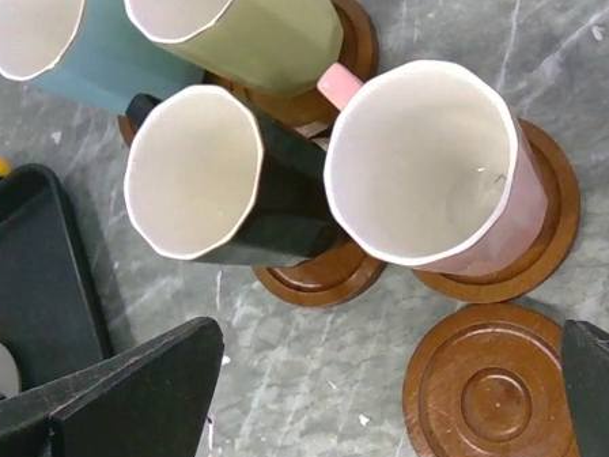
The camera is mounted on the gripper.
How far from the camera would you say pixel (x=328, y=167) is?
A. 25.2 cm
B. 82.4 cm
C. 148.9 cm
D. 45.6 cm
A.
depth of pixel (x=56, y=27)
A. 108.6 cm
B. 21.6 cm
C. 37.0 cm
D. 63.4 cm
C.
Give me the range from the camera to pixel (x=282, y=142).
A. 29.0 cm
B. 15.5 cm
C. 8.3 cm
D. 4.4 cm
A.
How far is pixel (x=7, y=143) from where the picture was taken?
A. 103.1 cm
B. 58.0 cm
B.
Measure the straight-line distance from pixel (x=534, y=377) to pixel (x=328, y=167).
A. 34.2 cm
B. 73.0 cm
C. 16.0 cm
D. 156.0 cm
C.
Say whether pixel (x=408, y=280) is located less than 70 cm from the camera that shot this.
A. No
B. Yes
B.
